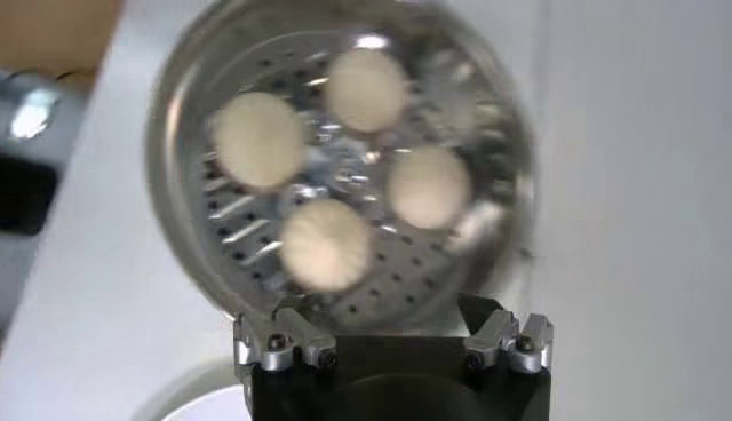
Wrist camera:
Distance of the baozi at (326, 244) relative to the steamer at (492, 137)? Answer in a sentence.
Taking depth into account, the steamer and the baozi are 17.3 centimeters apart.
How far back from the lens is the steamer? Answer in a sentence.
The distance from the camera to the steamer is 33.6 centimeters.
What gripper opening do I need for the baozi? Answer in a sentence.
From the image, the width of the baozi is estimated at 7.4 centimeters.
